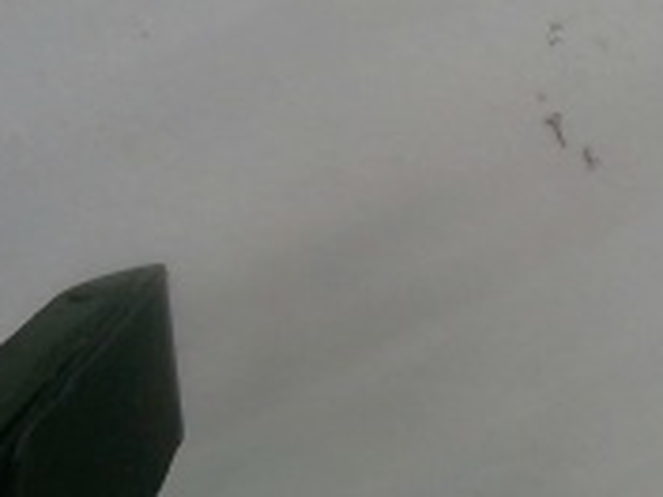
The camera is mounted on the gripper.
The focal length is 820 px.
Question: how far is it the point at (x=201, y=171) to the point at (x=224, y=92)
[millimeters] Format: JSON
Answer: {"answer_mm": 17}

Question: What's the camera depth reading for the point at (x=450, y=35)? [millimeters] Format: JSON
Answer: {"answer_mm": 175}

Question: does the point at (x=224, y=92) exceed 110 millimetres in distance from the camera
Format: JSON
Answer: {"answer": true}

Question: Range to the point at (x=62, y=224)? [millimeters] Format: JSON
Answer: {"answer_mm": 174}

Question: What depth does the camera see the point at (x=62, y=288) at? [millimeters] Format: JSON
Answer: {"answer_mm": 175}

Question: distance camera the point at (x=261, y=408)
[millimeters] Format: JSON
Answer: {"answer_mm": 177}

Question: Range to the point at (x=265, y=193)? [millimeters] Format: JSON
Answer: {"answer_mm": 175}

